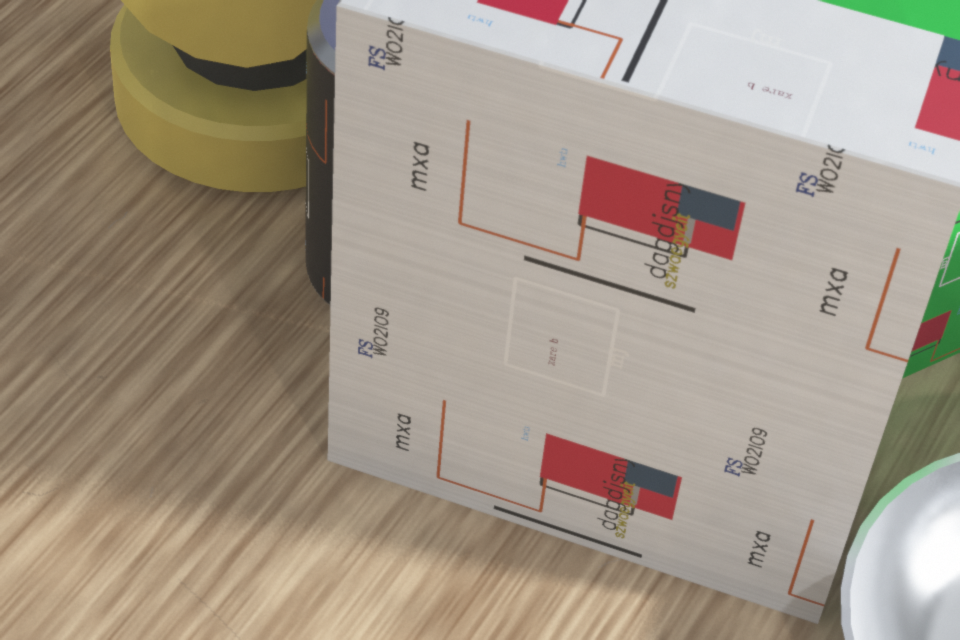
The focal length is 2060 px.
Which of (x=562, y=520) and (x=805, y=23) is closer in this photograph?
(x=805, y=23)

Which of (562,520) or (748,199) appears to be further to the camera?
(562,520)

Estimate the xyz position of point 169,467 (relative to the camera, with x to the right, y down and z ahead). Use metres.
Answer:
(-0.107, 0.051, 0.709)

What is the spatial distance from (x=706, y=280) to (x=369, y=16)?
12.2cm

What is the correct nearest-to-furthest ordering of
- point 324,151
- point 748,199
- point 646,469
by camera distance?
1. point 748,199
2. point 646,469
3. point 324,151

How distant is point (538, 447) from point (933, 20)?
183mm

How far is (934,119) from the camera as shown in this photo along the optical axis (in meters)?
0.55

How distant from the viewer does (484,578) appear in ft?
2.25

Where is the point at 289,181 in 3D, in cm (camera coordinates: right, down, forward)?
(-7.3, -5.3, 79.4)

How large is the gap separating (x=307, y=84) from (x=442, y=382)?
11.7 cm

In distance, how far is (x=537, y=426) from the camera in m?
0.66

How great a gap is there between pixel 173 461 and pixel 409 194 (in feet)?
0.52

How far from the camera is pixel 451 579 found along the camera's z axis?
0.69 m

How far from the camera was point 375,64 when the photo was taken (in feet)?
1.88

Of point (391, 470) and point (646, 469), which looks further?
point (391, 470)

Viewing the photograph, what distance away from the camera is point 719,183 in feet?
1.84

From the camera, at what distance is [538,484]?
0.68 meters

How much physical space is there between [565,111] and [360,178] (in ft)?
0.25

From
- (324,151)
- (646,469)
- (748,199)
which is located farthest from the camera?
(324,151)

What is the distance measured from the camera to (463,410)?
0.67 metres

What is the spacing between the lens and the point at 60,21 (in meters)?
0.86

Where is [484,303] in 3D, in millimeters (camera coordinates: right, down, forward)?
(1, -5, 629)
